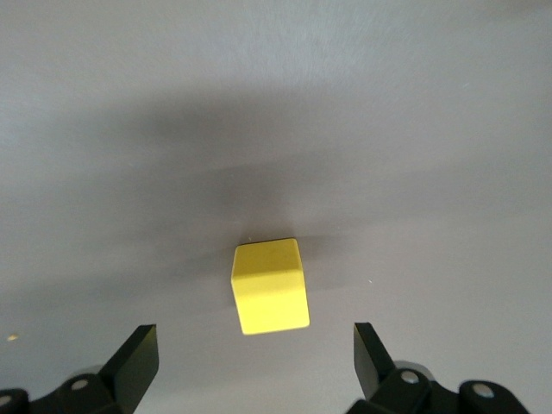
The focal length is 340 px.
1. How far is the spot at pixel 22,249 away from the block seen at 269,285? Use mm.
204 millimetres
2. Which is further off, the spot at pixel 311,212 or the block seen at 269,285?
the spot at pixel 311,212
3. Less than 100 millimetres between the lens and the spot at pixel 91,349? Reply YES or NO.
NO
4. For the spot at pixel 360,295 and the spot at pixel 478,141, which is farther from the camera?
the spot at pixel 360,295
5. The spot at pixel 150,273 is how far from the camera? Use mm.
279 millimetres
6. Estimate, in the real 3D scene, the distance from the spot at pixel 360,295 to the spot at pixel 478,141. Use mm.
157 millimetres
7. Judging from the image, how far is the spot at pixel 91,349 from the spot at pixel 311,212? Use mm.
238 millimetres
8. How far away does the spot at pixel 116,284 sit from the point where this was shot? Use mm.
281 millimetres
